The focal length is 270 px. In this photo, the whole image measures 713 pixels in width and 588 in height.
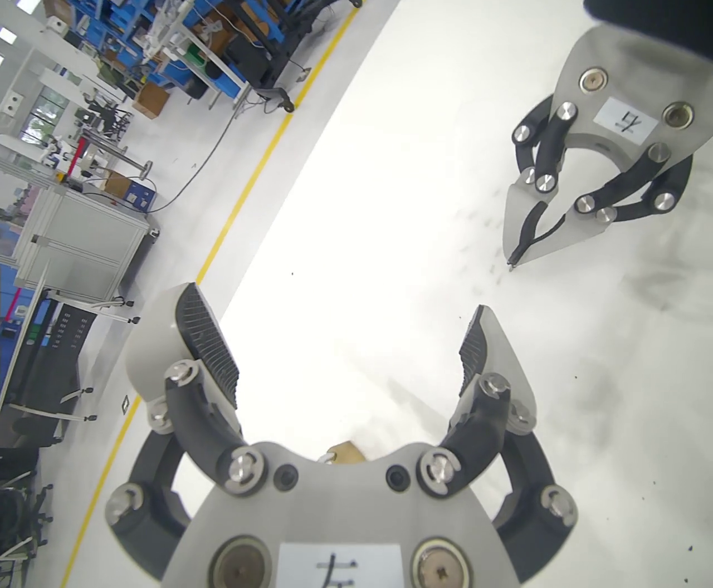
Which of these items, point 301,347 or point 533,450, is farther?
point 301,347

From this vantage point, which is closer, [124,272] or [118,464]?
[118,464]

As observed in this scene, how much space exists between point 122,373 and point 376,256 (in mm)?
2868

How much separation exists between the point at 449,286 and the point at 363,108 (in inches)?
12.10

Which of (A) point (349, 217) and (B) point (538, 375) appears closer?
(B) point (538, 375)

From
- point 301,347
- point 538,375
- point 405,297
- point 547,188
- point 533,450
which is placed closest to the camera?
point 533,450

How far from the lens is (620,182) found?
12.2cm

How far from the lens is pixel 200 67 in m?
2.602

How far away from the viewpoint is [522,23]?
28.4 cm

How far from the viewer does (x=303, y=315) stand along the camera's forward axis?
0.334 metres

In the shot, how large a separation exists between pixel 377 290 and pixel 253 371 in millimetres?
199

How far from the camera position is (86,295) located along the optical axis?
2405 mm

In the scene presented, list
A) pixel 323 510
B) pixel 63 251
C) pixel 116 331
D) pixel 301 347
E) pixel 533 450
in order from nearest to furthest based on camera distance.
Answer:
1. pixel 323 510
2. pixel 533 450
3. pixel 301 347
4. pixel 63 251
5. pixel 116 331

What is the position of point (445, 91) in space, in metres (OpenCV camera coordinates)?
(0.120, -0.248, 0.312)

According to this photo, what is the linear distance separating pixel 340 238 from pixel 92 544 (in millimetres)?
3259

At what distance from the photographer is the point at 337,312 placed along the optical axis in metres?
0.308

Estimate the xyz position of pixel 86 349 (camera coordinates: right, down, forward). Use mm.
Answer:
(-3004, 632, 2883)

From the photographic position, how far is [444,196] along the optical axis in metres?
0.276

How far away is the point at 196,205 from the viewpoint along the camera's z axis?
2349mm

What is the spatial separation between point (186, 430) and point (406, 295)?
0.229 m

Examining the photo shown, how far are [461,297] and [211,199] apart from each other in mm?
2475

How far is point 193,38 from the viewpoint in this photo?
2020mm

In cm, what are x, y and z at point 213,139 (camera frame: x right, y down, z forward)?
(-134.5, -156.7, 260.4)
